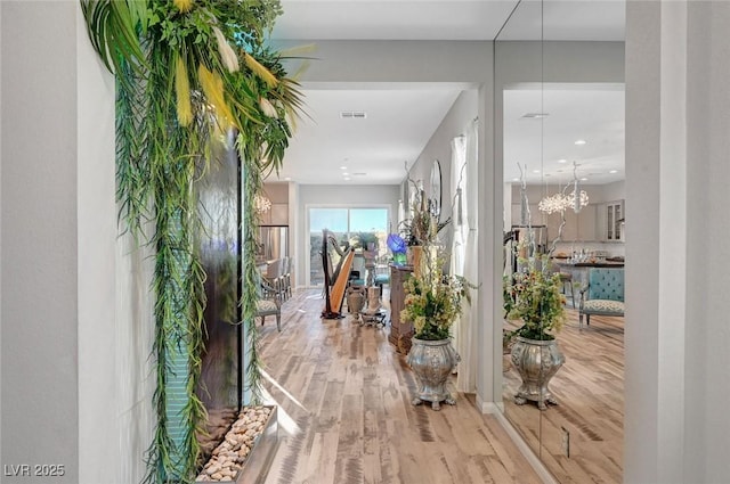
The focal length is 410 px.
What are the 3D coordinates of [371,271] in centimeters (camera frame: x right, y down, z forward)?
(11, 53, 727)

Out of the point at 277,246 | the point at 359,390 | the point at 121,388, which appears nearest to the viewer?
the point at 121,388

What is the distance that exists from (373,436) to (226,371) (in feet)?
3.68

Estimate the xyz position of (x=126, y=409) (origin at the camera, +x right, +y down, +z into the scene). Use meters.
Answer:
(-0.77, 0.54, 1.31)

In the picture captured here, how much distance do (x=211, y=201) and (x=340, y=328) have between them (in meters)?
4.43

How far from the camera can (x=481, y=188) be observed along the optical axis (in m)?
3.25

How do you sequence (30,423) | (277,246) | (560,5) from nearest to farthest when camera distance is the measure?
(30,423) → (560,5) → (277,246)

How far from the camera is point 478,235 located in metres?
3.32

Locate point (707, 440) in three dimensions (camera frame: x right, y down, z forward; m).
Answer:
(0.94, 0.54, 1.11)

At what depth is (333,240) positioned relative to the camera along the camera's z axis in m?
7.05

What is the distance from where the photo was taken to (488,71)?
3.19 meters

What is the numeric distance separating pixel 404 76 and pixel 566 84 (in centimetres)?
137

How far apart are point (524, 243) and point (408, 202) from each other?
18.0 ft

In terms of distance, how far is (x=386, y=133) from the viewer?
5.85 metres

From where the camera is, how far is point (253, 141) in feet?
6.54

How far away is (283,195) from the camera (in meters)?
11.0

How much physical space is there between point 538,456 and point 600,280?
51.2 inches

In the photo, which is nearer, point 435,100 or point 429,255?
point 429,255

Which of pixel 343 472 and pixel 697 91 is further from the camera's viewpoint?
pixel 343 472

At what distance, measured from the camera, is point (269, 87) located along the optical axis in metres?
1.76

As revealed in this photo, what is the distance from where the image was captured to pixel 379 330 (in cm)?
604

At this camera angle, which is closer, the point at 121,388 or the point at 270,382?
the point at 121,388

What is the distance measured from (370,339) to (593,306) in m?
3.95
